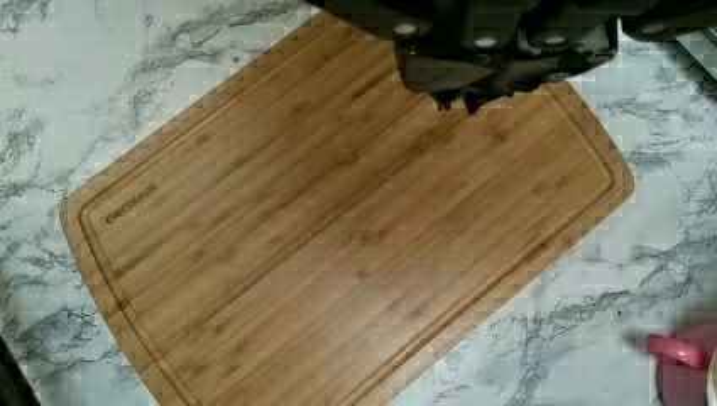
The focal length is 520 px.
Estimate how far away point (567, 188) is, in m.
0.43
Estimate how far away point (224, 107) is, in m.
0.46
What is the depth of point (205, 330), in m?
0.41
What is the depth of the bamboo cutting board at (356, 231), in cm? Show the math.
Real size ≈ 29.4 cm
Edges: (240, 71), (445, 353)
Size in pixels = sqrt((445 - 240)^2 + (353 - 71)^2) = 349 px
Depth = focal length * real size / size in pixels = 520 * 29.4 / 349 = 43.8 cm
